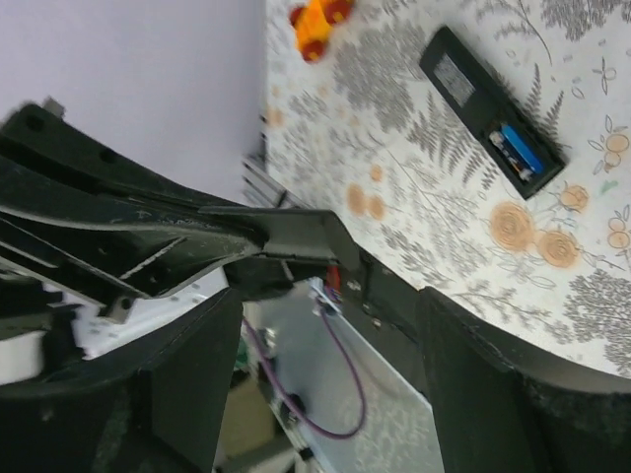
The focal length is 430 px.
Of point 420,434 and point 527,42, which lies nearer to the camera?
point 527,42
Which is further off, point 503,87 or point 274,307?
point 274,307
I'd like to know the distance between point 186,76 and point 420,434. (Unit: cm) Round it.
63
